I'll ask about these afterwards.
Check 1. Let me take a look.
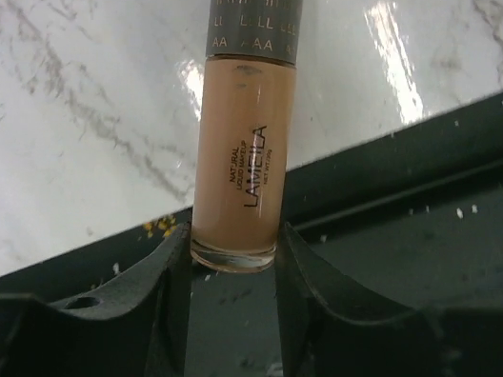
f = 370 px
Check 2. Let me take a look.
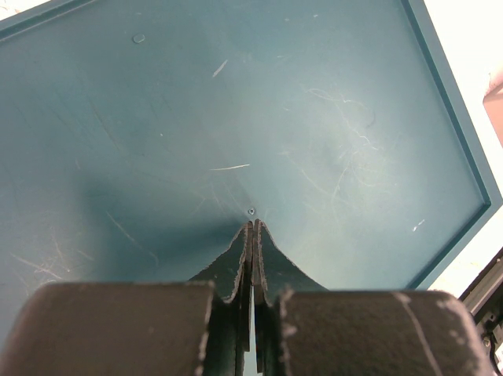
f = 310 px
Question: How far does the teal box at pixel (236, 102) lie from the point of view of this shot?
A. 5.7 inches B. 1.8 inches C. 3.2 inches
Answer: A. 5.7 inches

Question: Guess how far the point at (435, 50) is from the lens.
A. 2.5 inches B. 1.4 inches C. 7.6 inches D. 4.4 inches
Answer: C. 7.6 inches

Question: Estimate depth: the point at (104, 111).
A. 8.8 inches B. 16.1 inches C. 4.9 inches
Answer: C. 4.9 inches

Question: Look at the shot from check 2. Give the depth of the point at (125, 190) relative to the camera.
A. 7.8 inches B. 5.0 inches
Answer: B. 5.0 inches

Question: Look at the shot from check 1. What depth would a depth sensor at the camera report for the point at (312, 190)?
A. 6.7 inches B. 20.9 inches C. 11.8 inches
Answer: A. 6.7 inches

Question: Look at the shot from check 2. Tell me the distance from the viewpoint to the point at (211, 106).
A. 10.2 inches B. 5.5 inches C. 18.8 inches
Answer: B. 5.5 inches

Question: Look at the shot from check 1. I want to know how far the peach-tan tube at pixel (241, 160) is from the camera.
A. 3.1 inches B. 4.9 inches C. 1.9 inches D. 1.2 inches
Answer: B. 4.9 inches

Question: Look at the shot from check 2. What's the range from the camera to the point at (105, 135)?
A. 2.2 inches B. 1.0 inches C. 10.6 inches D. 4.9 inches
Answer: D. 4.9 inches

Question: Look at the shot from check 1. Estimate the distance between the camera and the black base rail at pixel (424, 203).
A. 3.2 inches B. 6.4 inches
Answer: B. 6.4 inches

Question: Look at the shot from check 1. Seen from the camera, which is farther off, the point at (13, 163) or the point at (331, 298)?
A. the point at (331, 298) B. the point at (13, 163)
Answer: B. the point at (13, 163)

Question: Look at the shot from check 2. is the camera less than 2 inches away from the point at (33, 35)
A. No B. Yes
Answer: A. No

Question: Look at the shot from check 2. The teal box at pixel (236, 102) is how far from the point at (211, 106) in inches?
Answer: 0.5 inches

